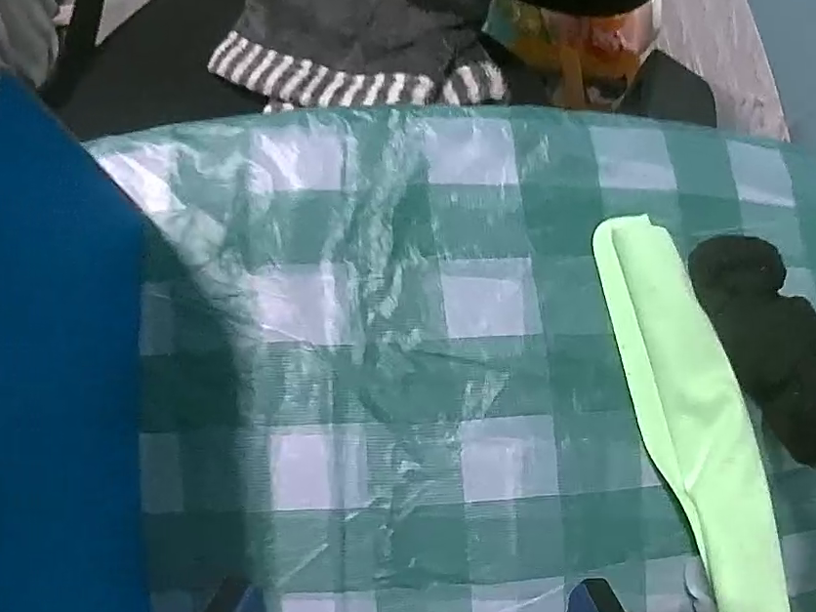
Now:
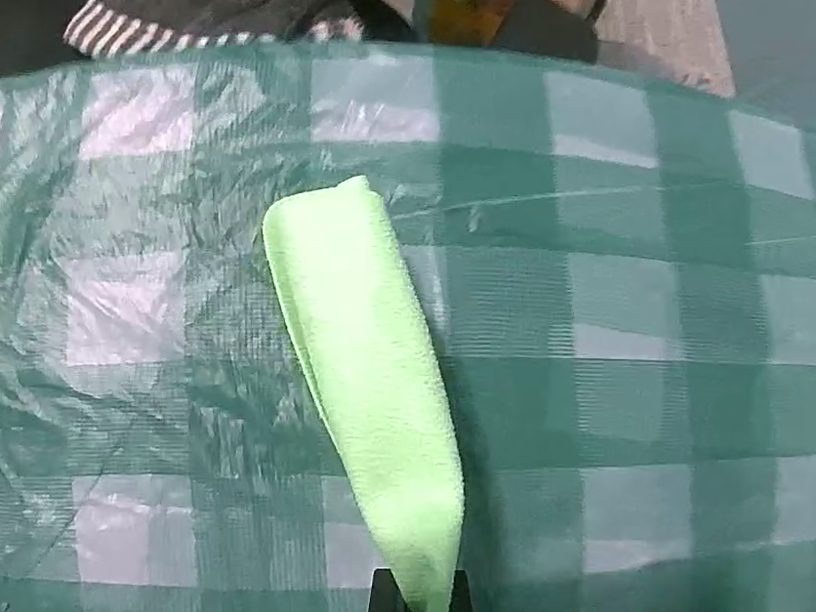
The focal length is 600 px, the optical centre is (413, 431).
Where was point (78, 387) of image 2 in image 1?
[460, 354]
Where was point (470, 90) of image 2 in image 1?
[687, 153]
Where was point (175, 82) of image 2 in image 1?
[493, 132]
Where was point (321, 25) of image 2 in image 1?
[465, 68]
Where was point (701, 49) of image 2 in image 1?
[749, 73]
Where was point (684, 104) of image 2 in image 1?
[801, 160]
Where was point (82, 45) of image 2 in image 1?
[232, 76]
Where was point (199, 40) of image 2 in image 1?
[355, 78]
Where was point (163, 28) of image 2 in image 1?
[317, 65]
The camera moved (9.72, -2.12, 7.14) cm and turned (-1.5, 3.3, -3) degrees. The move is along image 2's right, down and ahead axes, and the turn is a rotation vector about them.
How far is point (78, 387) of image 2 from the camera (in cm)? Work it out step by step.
Match in image 1: (460, 354)
Lens distortion: too large to triangulate
Estimated depth ≈ 14.4 cm
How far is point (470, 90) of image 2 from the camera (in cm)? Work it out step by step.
Match in image 1: (687, 153)
Lens distortion: too large to triangulate
Estimated depth ≈ 15.6 cm
